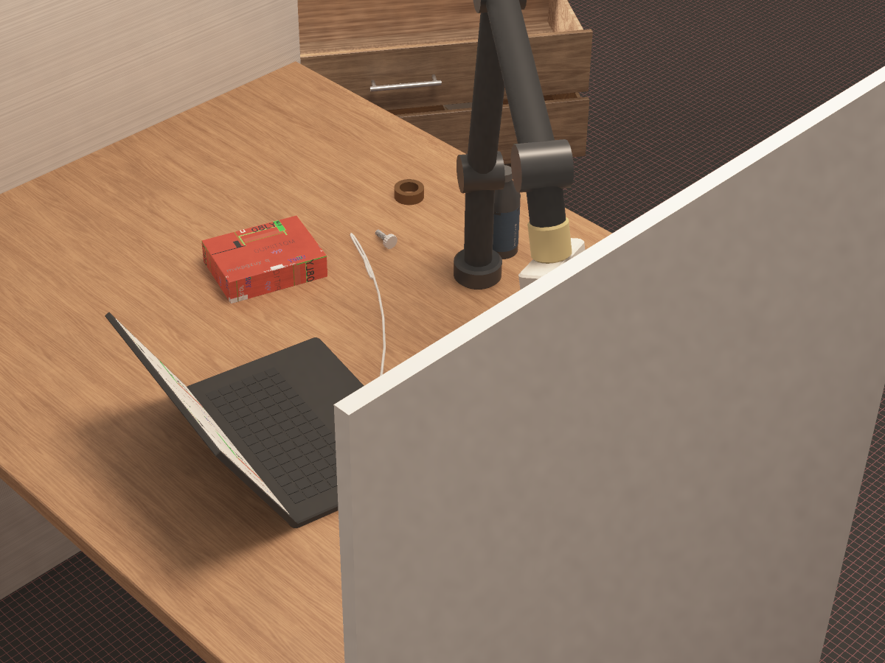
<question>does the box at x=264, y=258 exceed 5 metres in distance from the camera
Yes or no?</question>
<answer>no</answer>
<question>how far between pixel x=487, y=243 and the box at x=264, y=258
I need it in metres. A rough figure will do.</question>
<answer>0.3</answer>
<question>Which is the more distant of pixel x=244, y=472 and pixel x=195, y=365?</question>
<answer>pixel x=195, y=365</answer>
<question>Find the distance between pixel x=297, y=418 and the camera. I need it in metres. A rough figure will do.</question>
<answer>2.3</answer>
